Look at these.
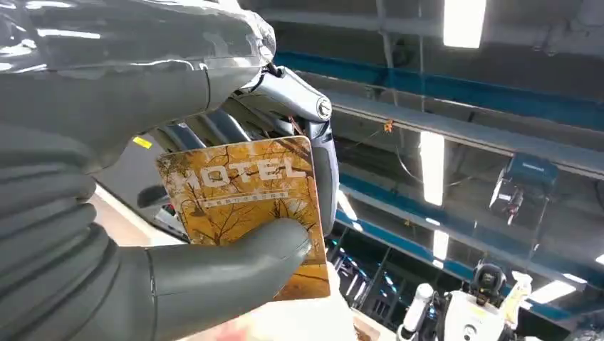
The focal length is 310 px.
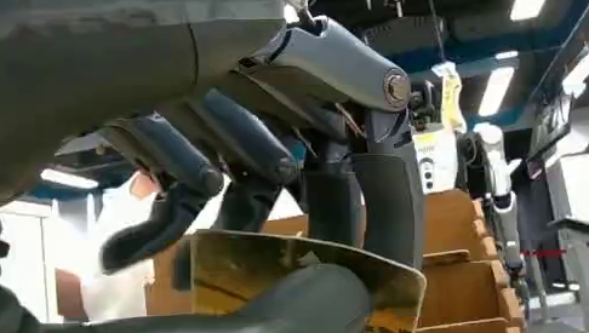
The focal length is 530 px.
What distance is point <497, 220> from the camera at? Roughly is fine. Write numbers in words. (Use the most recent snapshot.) One hundred eighty-two centimetres.
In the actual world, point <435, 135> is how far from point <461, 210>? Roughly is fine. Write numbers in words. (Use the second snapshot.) One hundred sixty-eight centimetres.
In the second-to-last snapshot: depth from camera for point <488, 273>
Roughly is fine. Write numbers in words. One hundred sixty-four centimetres.
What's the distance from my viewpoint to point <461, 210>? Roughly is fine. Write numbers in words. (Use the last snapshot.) Twenty-eight centimetres.
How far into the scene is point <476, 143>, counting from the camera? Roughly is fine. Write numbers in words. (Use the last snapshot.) One hundred eighty-four centimetres.
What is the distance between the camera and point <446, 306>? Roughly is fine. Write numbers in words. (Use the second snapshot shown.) Twenty-one centimetres.
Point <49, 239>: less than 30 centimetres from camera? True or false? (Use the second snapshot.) False.
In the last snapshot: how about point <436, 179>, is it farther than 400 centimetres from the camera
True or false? False.
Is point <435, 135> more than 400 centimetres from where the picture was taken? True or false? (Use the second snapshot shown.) False.
